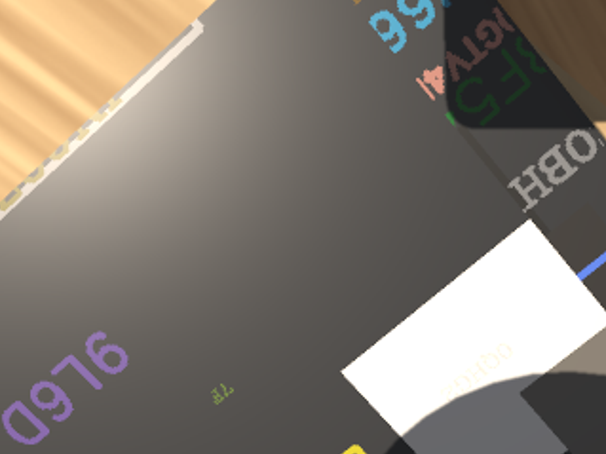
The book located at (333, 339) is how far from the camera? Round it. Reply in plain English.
17 cm or so.
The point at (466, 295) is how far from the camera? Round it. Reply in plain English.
17 cm or so.
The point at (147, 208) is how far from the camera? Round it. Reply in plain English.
16 cm or so.
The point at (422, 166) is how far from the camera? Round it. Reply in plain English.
16 cm or so.
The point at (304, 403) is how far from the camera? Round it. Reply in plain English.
17 cm or so.
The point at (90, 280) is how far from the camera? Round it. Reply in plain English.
16 cm or so.
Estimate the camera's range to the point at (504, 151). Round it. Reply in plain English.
About 16 cm.
